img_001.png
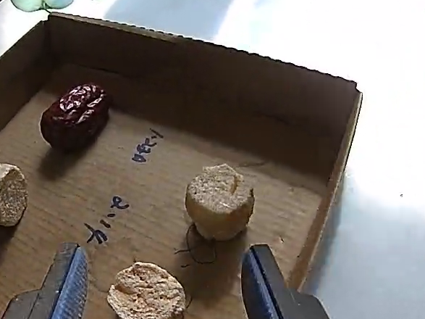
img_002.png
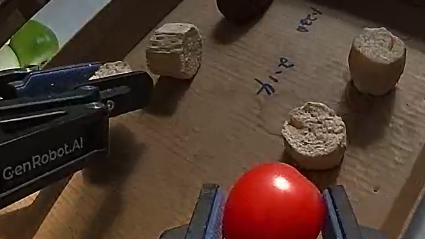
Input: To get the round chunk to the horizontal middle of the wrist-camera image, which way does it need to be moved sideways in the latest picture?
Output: Left
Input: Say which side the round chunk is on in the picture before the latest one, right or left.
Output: Left
